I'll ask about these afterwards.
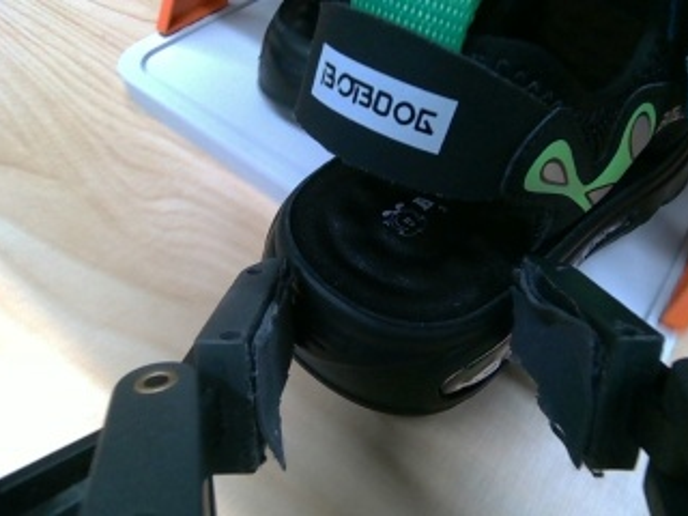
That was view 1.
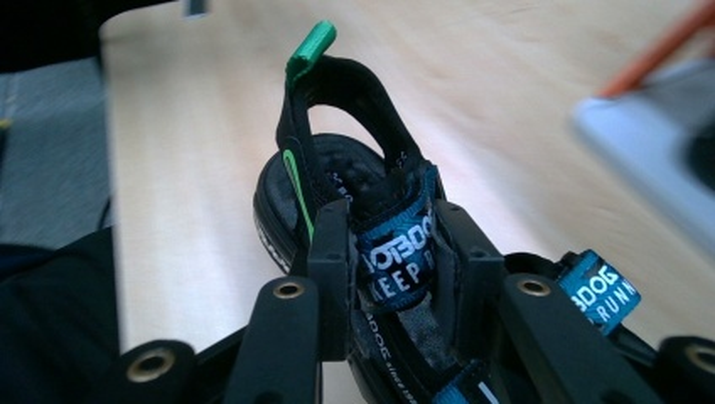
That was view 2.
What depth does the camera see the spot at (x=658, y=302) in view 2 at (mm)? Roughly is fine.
That's 197mm.

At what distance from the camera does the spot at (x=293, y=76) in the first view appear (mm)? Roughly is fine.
It's about 173mm away.

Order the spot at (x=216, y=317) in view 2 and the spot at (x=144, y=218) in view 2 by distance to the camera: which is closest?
The spot at (x=216, y=317) in view 2 is the nearer one.

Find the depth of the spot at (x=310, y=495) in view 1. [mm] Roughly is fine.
The spot at (x=310, y=495) in view 1 sits about 121mm away.

